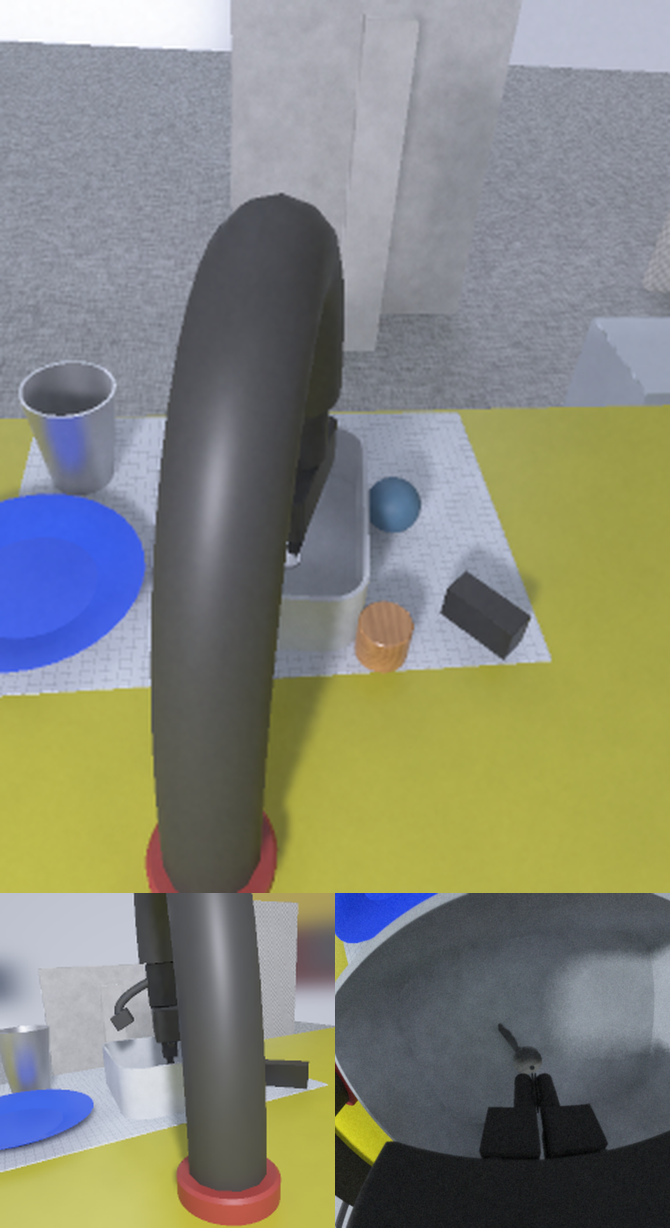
camera to the bin at pixel (547,1000) distance pls
A rough figure will do.

4 in

Compare the depth of the point at (470,1055) and the point at (559,1015). Which is farther?

The point at (470,1055)

The key at pixel (522,1054) — depth? A rough figure will do.

5 in

For the log: distance between the key at pixel (522,1054) and the point at (423,1040)? A rough figure will do.

3 in

What's the camera's distance to the point at (502,1027)? A rough figure will do.

4 in

What is the depth value of the point at (431,1019)? A rough figure will do.

4 in

Find the distance between the point at (462,1007) and the camera. A rough figure will do.

4 in

